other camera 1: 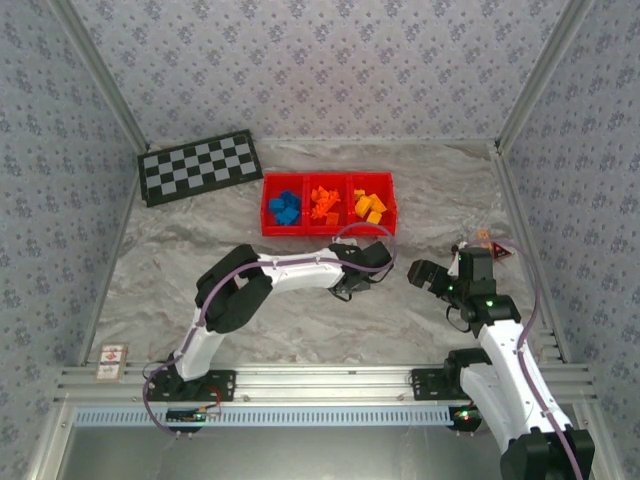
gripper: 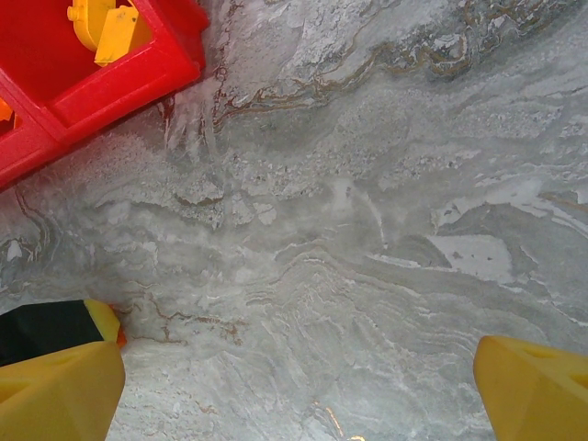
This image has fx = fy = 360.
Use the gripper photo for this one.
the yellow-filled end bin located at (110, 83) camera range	218 millimetres
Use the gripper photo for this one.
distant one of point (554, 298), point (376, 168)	point (376, 168)
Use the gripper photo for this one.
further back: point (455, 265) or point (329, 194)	point (329, 194)
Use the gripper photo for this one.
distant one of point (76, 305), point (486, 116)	point (76, 305)
